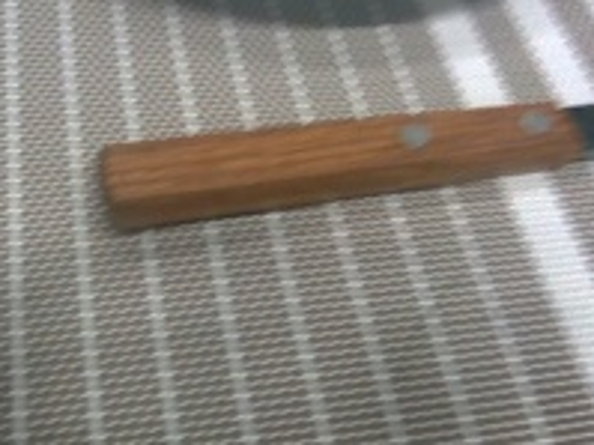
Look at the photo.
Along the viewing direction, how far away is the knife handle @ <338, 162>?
About 0.131 m

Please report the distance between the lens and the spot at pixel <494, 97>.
About 0.159 m

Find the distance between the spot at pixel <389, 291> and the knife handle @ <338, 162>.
About 0.027 m

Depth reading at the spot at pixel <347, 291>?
About 0.126 m

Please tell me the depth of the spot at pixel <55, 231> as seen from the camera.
About 0.124 m

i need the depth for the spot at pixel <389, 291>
About 0.128 m

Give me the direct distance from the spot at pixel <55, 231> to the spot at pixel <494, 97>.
About 0.104 m

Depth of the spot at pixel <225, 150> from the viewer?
About 0.125 m

